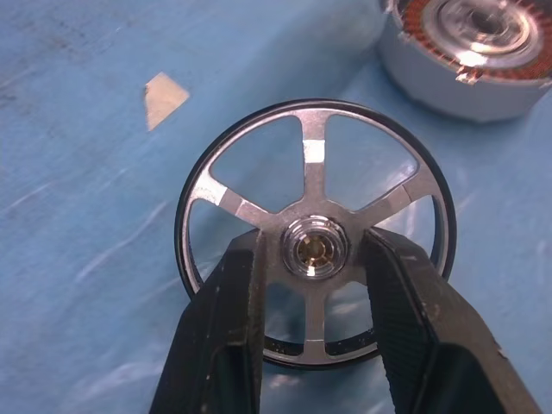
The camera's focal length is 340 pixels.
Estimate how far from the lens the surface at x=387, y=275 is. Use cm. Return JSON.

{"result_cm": 8}

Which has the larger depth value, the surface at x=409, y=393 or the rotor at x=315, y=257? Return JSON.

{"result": "rotor at x=315, y=257"}

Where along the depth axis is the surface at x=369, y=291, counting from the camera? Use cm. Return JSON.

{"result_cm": 9}

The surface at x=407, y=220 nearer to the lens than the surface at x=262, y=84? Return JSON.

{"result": true}

